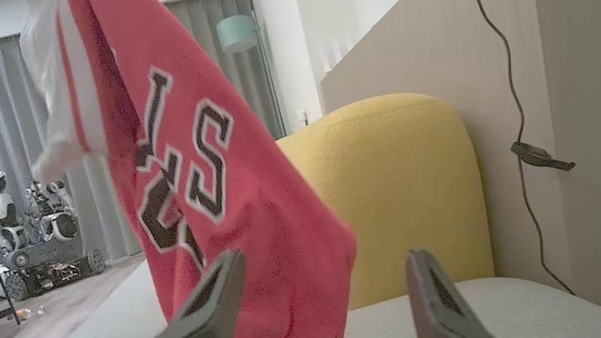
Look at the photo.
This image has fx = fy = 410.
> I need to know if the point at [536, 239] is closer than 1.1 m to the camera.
Yes.
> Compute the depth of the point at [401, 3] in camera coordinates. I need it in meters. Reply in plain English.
About 0.972 m.
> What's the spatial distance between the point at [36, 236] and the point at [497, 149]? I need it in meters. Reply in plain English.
It comes to 3.660 m.
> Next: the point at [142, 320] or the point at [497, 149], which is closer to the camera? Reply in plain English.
Pretty sure it's the point at [497, 149].
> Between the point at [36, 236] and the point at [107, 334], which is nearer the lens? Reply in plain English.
The point at [107, 334] is closer.
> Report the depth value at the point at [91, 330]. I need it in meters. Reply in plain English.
About 0.822 m from the camera.
